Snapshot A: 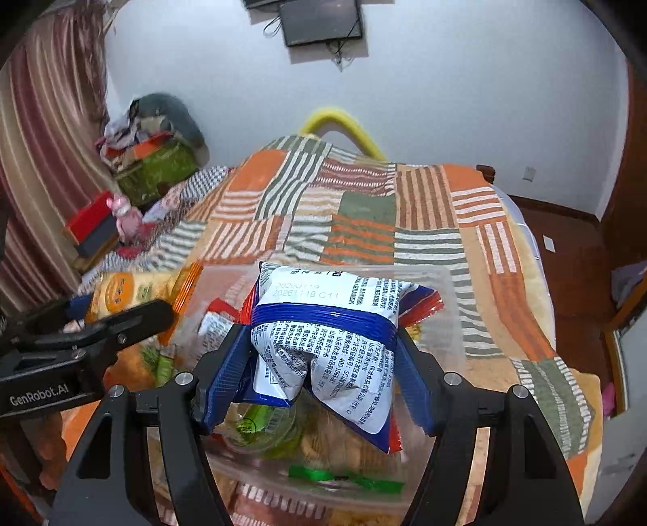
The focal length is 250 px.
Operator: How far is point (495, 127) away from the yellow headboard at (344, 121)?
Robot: About 885 mm.
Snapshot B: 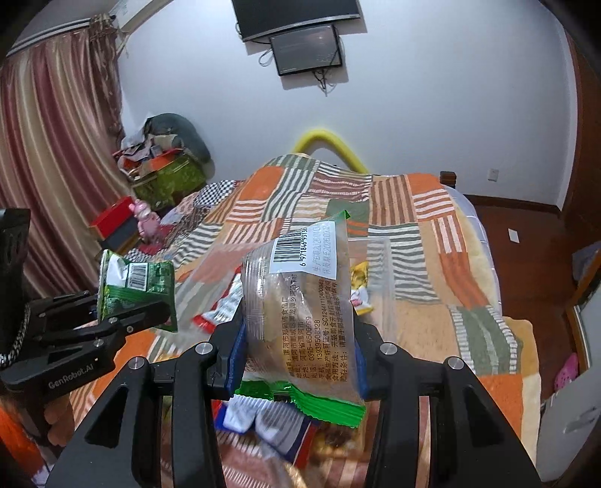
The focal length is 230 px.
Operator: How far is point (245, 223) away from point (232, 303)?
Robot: About 410 mm.
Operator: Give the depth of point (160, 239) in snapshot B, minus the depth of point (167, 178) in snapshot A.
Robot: -322 mm.
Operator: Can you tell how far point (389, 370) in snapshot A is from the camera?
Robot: About 85 mm.
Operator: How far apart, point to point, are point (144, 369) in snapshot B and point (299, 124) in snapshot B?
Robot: About 1560 mm.
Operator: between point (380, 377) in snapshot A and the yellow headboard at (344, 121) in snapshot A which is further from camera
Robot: The yellow headboard at (344, 121) in snapshot A.
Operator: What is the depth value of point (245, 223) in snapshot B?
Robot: About 652 mm.
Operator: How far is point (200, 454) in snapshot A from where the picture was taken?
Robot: About 45 mm.
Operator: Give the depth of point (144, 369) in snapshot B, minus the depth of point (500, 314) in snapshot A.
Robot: -207 mm.
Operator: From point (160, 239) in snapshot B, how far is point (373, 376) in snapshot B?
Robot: About 1120 mm.
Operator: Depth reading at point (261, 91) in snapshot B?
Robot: About 1251 mm.
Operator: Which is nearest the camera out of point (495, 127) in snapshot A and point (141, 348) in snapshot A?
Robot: Point (141, 348) in snapshot A.
